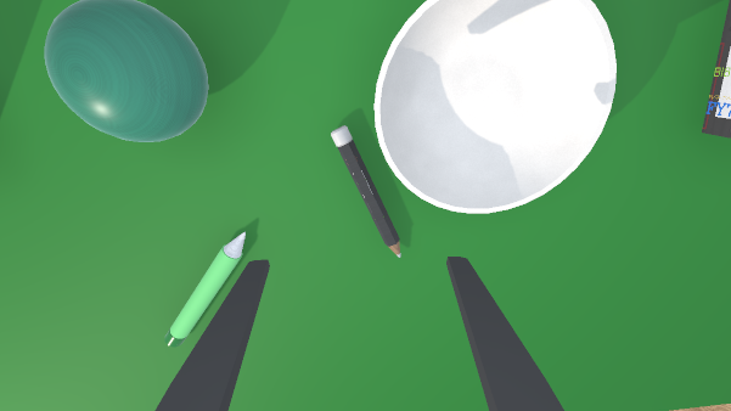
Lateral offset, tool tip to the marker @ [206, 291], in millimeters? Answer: 115mm left
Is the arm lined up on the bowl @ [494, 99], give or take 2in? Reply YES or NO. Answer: NO
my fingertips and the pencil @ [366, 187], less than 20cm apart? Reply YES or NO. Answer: YES
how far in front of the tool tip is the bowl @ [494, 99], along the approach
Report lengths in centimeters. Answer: about 8.7cm
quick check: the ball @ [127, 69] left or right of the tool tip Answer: left
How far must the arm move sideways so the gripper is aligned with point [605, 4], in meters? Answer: 0.125m right
